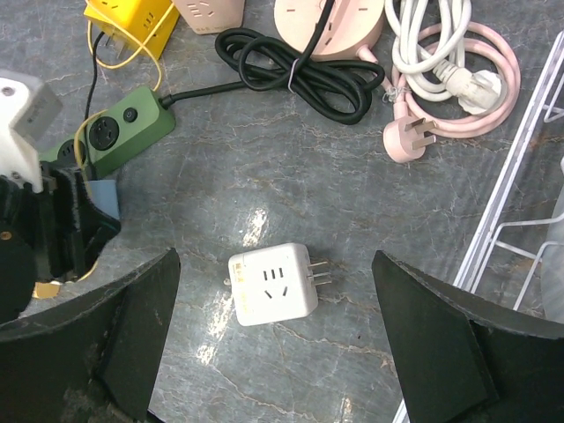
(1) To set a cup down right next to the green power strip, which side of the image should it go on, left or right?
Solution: Left.
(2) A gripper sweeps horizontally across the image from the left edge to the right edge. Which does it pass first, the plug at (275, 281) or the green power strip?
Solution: The green power strip.
